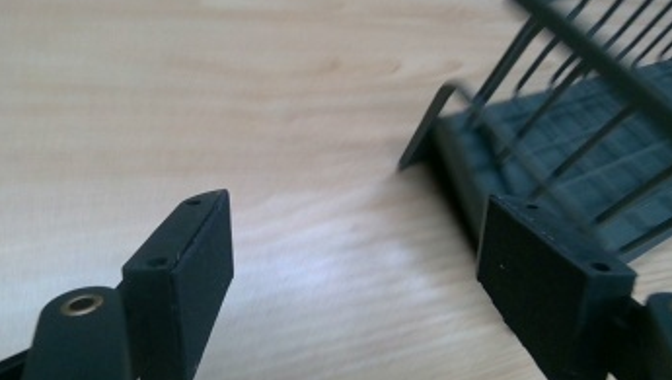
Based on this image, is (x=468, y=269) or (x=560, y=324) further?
(x=468, y=269)

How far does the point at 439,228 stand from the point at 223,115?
12.1cm

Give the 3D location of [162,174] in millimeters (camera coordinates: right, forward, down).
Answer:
(-77, 183, -7)

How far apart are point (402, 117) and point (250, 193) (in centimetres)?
10.6

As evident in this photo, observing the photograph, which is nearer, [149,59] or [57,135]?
[57,135]

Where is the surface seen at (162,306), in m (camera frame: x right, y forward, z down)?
(-0.028, 0.065, 0.019)

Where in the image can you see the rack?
(606, 149)

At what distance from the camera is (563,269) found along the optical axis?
0.072 meters

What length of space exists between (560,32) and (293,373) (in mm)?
143

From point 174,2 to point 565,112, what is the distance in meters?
0.232

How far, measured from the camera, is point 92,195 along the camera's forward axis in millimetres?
168

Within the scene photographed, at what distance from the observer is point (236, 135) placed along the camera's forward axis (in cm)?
20.7

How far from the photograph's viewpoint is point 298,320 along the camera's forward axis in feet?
0.535

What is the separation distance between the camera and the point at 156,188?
0.585 feet

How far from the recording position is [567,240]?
76mm

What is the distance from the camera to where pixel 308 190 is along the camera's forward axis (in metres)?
0.200

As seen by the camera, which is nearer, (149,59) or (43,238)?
(43,238)

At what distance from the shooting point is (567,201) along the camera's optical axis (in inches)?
6.75
